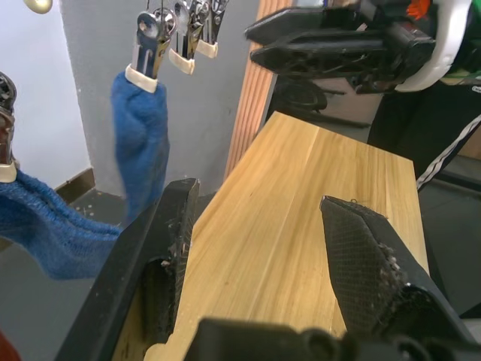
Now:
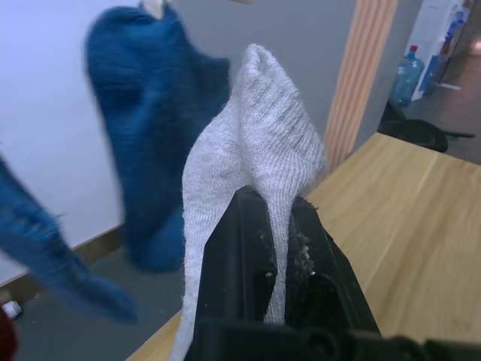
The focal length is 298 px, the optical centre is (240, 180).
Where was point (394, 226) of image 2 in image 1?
[294, 191]
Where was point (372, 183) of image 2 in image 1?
[274, 158]
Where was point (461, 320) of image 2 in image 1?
hidden
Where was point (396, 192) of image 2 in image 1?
[292, 164]
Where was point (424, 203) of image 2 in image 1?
[311, 171]
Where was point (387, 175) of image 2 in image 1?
[285, 150]
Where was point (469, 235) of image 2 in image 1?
[340, 191]
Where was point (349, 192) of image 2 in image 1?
[258, 167]
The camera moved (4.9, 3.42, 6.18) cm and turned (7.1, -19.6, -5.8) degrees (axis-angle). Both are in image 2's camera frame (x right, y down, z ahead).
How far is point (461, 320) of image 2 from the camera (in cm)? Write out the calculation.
In image 1: hidden, so can't triangulate
Depth: about 24.5 cm
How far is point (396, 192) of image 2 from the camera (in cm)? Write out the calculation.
In image 1: (292, 164)
Lens distortion: small
Without the rotation = (292, 164) rotated by (-7.1, 19.6, 5.8) degrees = (408, 213)
Disparity in y = 213 - 192 = 21 px
Pixels from centre = 213 - 180 = 33 px
Depth = (focal length * move down - pixels from centre * move ahead) / disparity = (298 * 3.42 - 33 * 6.18) / 21 = (1019.16 - 203.94) / 21 = 815.22 / 21 = 38.8 cm
